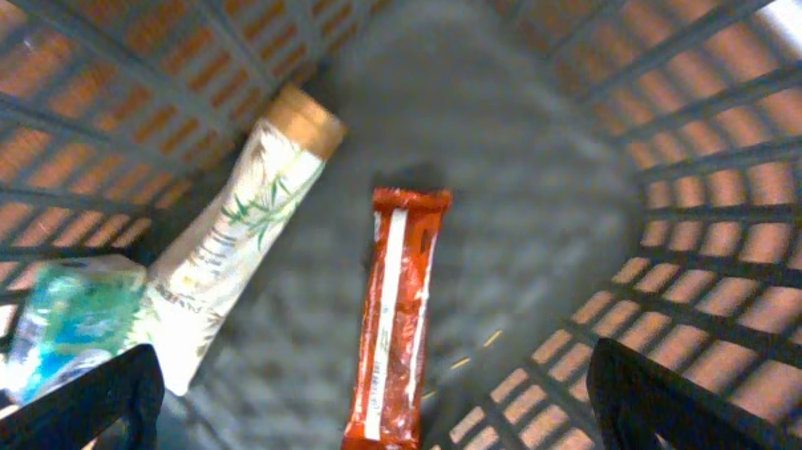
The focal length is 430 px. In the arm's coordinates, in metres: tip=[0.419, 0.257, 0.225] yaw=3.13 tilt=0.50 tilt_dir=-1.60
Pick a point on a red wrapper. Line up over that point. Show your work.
Red wrapper: at (381, 429)
Spot straight below the gripper: (374, 280)
Offset right in the picture ≈ 0.006 m
Offset up in the picture ≈ -0.094 m
Picture right, in the arm's axes = (cos(yaw), sin(yaw)) = (cos(3.13), sin(3.13)) = (-1.000, 0.012)
Picture up, in the arm's axes = (-sin(yaw), cos(yaw)) = (-0.012, -1.000)
Move = offset right · picture right + offset up · picture up = 0.006 · (-1.000, 0.012) + (-0.094) · (-0.012, -1.000) = (-0.005, 0.094) m
Target = tip + move = (0.419, 0.257) + (-0.005, 0.094) = (0.414, 0.351) m
Distance to move = √((-0.005)² + 0.094²) = 0.094 m
Lined up before the move (within 0.02 m)? 0.094 ≥ 0.02, so no
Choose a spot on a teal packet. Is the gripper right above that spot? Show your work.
Teal packet: at (75, 325)
Spot straight below the gripper: (374, 280)
Offset right in the picture ≈ -0.156 m
Offset up in the picture ≈ -0.020 m
Picture right, in the arm's axes = (cos(yaw), sin(yaw)) = (cos(3.13), sin(3.13)) = (-1.000, 0.012)
Picture up, in the arm's axes = (-sin(yaw), cos(yaw)) = (-0.012, -1.000)
Move = offset right · picture right + offset up · picture up = -0.156 · (-1.000, 0.012) + (-0.020) · (-0.012, -1.000) = (0.156, 0.018) m
Target = tip + move = (0.419, 0.257) + (0.156, 0.018) = (0.575, 0.275) m
Distance to move = √(0.156² + 0.018²) = 0.157 m
Lined up (within 0.02 m)? 0.157 ≥ 0.02, so no
